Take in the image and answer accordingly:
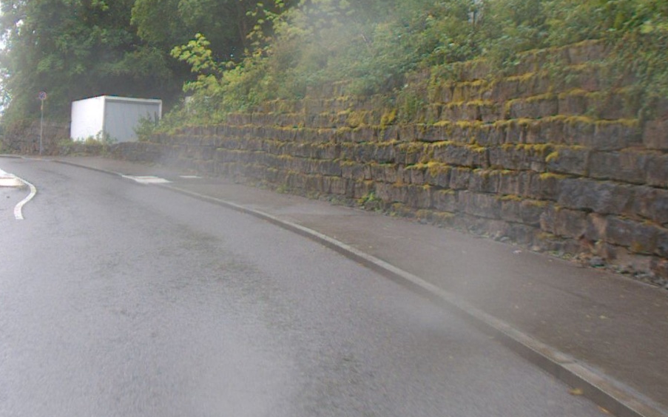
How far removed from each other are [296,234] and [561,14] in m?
5.17

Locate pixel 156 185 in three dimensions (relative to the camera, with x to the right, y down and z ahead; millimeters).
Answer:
(-4968, -604, 33215)

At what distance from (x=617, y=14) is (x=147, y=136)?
33.7 m

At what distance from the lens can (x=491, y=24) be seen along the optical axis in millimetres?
22639

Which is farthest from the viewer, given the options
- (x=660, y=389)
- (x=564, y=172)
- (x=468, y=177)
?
(x=468, y=177)

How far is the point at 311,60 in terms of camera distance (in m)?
32.4

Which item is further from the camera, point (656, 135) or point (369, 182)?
point (369, 182)

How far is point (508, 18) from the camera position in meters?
20.7

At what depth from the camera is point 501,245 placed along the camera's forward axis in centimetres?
1669

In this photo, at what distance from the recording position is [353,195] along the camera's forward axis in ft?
83.8

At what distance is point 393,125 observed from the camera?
24557mm

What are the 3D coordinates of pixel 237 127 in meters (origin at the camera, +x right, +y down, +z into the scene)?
(-2.94, -2.34, 36.27)

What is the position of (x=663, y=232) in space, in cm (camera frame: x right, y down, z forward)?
(344, 23, 1298)

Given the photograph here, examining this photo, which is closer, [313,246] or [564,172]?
[564,172]

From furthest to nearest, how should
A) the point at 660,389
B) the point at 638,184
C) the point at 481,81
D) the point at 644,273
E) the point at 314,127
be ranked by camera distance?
the point at 314,127, the point at 481,81, the point at 638,184, the point at 644,273, the point at 660,389

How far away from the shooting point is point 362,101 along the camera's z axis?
2693cm

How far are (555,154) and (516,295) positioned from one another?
5207 mm

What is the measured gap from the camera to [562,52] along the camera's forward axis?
57.4 feet

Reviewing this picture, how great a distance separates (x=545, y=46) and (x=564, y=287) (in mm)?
7607

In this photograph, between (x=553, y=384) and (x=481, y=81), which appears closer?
(x=553, y=384)

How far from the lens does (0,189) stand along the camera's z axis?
29807mm

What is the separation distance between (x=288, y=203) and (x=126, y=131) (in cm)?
3375

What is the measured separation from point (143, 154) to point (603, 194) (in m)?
33.4
